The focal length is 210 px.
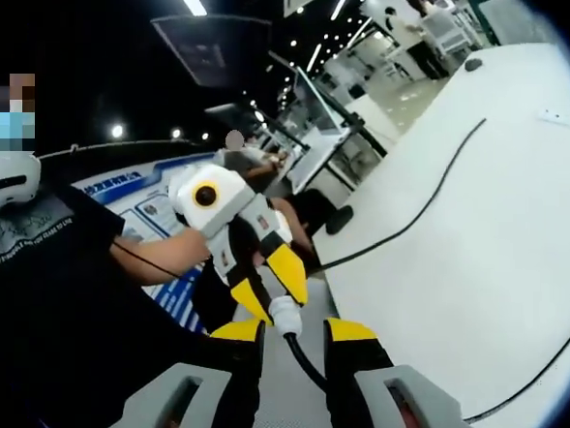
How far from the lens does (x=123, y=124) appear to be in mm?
1817

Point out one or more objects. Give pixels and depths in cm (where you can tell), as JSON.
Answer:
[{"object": "thin black cable", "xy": [303, 356]}, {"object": "gland", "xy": [285, 315], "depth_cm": 12.5}]

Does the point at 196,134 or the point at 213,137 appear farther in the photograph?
the point at 213,137

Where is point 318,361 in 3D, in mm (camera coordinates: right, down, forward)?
(55, 240, 267)

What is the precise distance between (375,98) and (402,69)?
1074 millimetres

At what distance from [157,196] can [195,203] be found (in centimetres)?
233.2

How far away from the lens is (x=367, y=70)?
3.785 metres

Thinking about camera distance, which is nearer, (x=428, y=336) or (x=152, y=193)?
(x=428, y=336)

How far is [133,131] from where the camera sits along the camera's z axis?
6.801ft

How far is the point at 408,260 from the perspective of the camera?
0.285 m

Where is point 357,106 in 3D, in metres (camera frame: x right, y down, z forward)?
(0.674, -1.016, 1.642)

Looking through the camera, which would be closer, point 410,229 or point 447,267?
point 447,267

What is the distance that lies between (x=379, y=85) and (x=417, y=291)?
5.262 meters

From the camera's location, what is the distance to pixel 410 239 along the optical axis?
309 millimetres

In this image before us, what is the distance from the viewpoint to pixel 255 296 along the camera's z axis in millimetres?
148

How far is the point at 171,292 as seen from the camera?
53.89 inches

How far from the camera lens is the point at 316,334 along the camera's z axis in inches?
12.54

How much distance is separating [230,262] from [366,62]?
5.418 meters
